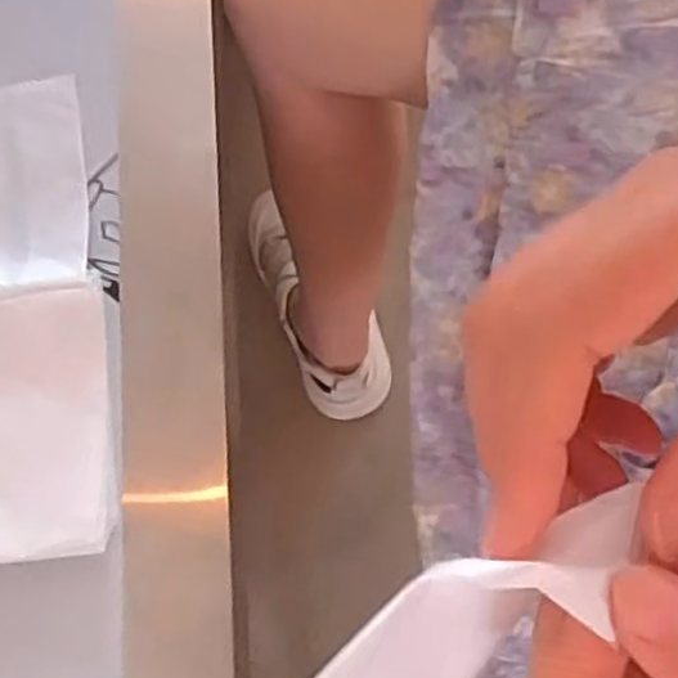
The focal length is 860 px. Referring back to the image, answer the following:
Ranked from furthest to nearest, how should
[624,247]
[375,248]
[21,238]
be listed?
[375,248], [21,238], [624,247]

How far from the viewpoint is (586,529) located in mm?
160

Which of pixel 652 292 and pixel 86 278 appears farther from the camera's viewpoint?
pixel 86 278

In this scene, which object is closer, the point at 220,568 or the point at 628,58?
the point at 628,58

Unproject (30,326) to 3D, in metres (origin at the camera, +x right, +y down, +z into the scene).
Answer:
(-0.147, -0.006, 0.442)

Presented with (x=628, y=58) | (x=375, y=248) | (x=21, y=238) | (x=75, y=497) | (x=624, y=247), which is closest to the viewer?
(x=624, y=247)

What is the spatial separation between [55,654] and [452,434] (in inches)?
8.36

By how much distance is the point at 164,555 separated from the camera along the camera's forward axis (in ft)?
1.42

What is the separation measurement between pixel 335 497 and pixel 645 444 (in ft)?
2.17

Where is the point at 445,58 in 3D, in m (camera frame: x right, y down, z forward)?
(0.053, -0.137, 0.419)

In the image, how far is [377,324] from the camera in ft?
2.88

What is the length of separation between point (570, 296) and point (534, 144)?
0.26 m

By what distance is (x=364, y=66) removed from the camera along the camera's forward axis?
19.25 inches

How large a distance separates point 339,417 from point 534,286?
2.413 feet

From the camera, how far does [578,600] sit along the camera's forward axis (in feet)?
0.49

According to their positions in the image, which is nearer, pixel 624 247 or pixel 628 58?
pixel 624 247

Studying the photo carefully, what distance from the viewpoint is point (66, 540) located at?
41.1cm

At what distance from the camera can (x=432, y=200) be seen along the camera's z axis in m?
0.44

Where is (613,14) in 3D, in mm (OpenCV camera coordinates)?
(122, -144, 371)

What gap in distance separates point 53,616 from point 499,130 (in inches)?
12.37

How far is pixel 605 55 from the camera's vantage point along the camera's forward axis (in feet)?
1.22

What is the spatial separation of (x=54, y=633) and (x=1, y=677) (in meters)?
0.03

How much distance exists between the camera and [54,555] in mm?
415
